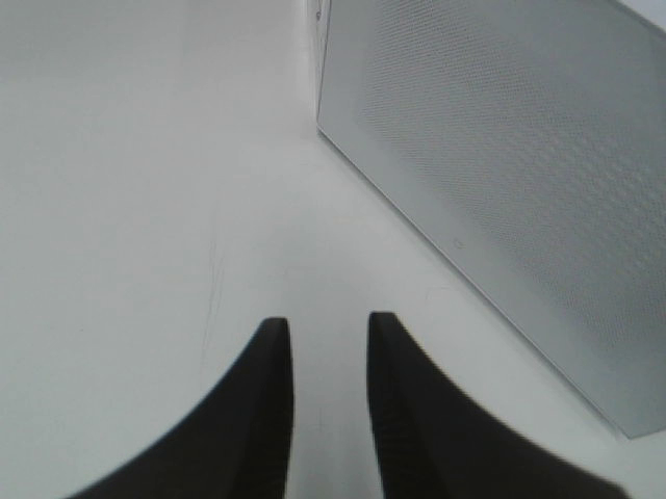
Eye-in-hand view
proximity winner point (424, 411) vs point (88, 337):
point (424, 411)
distance from point (555, 283) to point (173, 393) (cm):
26.7
point (463, 21) distance to camera (cm):
29.1
camera-nearest of point (173, 393) and point (289, 234):
point (173, 393)
3D distance between point (424, 411) and point (463, 21) (cm):
26.4
point (555, 283) range from camera (cm):
33.8
